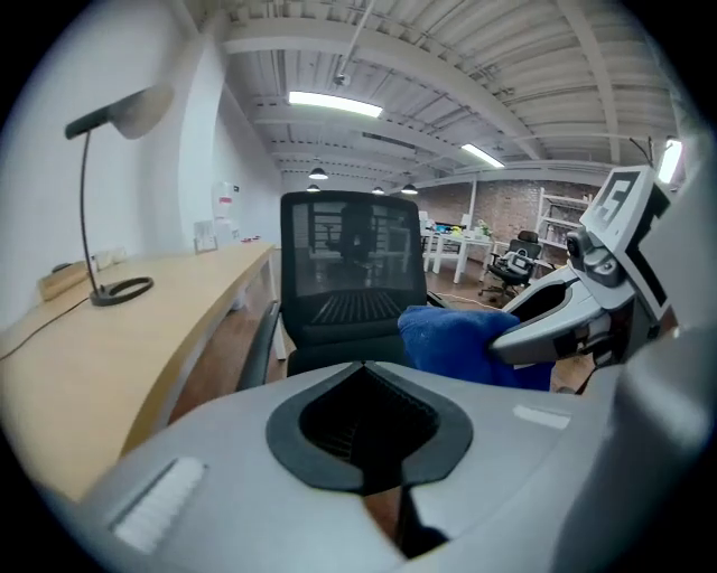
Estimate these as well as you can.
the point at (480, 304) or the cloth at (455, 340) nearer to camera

cloth at (455, 340)

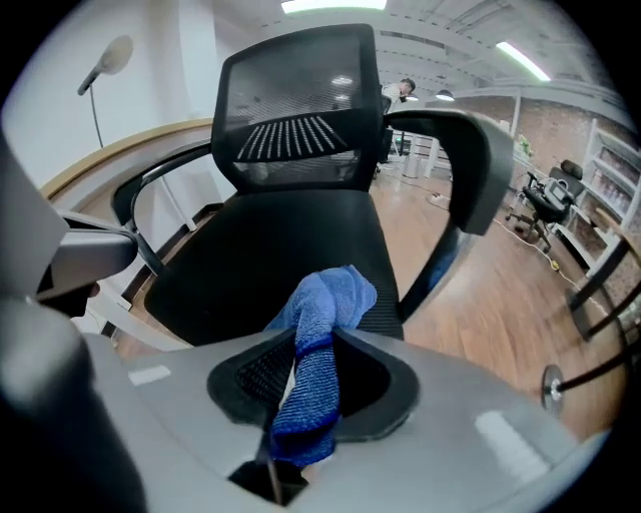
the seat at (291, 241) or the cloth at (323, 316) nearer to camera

cloth

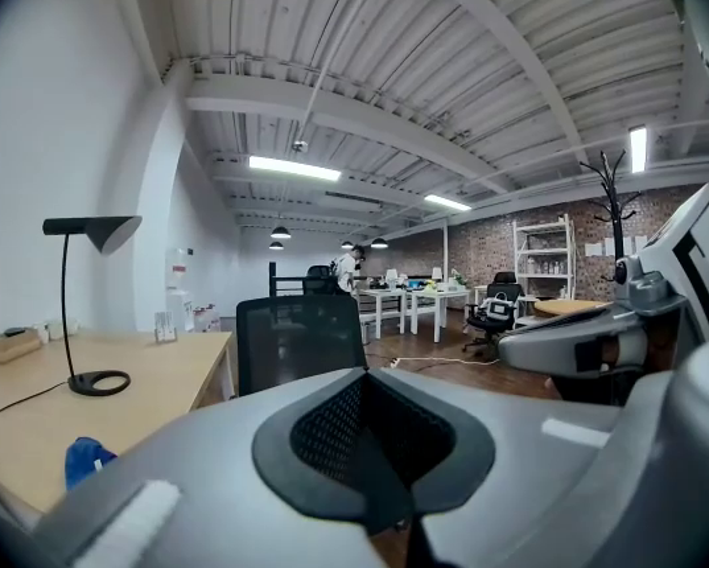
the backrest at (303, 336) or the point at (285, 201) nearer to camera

backrest at (303, 336)

